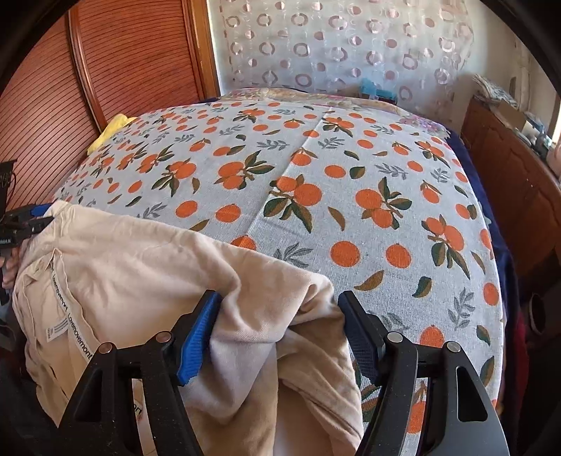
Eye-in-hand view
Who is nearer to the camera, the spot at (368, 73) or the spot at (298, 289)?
The spot at (298, 289) is closer to the camera.
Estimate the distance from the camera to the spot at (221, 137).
The spot at (221, 137) sits about 9.9 in away.
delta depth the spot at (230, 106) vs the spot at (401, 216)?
6.6 in more distance.
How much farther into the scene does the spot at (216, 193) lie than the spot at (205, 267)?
2.4 in.
